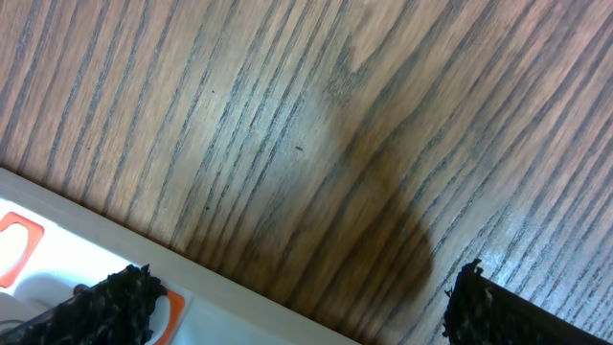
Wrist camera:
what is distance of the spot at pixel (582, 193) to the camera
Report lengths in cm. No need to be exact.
10 centimeters.

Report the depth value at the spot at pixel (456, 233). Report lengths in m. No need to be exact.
0.11 meters.

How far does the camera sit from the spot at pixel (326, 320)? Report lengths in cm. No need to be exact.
12 centimeters.

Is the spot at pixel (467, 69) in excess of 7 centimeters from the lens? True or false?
True.

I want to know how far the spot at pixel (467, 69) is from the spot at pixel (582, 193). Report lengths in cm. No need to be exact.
6 centimeters.

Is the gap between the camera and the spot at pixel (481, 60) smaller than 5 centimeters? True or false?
False.

